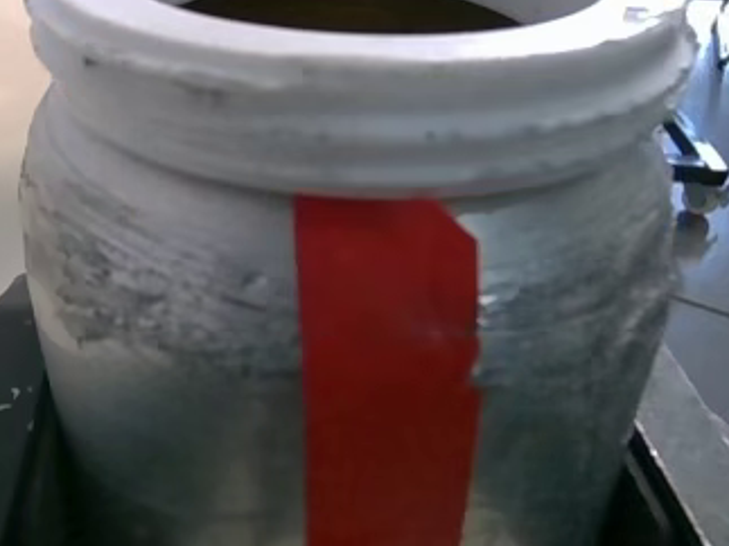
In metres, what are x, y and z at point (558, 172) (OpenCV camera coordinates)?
(0.011, -0.006, 0.056)

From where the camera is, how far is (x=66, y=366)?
0.196 feet

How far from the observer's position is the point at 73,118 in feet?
0.179

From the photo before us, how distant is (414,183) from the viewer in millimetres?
52

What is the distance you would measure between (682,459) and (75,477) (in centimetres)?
4.4

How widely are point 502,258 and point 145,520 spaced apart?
1.20 inches

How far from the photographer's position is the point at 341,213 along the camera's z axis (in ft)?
0.172

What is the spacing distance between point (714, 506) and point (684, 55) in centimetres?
3.0

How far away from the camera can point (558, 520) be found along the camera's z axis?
0.209 ft

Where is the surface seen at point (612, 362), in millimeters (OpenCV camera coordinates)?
(15, 6, 60)

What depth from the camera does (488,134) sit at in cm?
5.2

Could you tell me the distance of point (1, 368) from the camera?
66 millimetres

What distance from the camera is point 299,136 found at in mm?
50

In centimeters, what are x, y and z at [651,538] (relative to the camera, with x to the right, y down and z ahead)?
(1.9, 1.8, 6.5)

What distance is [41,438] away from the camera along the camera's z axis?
0.062 m

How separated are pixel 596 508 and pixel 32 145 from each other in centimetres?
4.7

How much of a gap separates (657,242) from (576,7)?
0.017m

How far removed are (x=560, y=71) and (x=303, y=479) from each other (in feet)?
0.095
